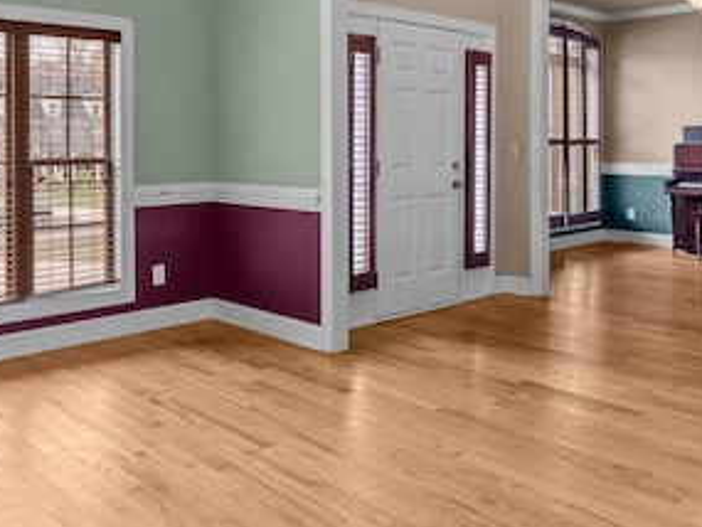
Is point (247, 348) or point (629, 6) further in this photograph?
point (629, 6)

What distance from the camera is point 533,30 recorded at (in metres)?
5.79

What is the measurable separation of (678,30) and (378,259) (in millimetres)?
6374

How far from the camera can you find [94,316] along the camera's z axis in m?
4.61

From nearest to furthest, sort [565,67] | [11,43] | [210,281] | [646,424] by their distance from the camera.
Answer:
[646,424]
[11,43]
[210,281]
[565,67]

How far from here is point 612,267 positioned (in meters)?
7.68

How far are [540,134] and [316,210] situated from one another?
2442 mm

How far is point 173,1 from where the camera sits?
4.73 metres

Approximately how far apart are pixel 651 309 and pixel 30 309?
4.46 metres

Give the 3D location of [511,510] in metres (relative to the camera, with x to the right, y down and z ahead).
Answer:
(0.54, 0.83, 2.58)

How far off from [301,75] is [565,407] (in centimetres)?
242

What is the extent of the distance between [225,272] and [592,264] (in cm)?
439

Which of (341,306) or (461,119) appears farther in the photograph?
(461,119)

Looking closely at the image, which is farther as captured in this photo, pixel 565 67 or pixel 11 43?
pixel 565 67

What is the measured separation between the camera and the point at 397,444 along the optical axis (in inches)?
123

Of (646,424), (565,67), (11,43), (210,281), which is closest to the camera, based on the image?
(646,424)

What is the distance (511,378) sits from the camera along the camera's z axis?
4.02 m

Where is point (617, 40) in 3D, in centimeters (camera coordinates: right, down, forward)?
(361, -307, 967)

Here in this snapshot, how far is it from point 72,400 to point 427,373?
187cm

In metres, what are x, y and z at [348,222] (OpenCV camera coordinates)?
(-0.02, -0.27, 4.46)

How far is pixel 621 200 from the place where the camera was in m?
9.73

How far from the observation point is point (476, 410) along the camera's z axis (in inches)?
139

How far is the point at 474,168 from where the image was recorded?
5921 millimetres
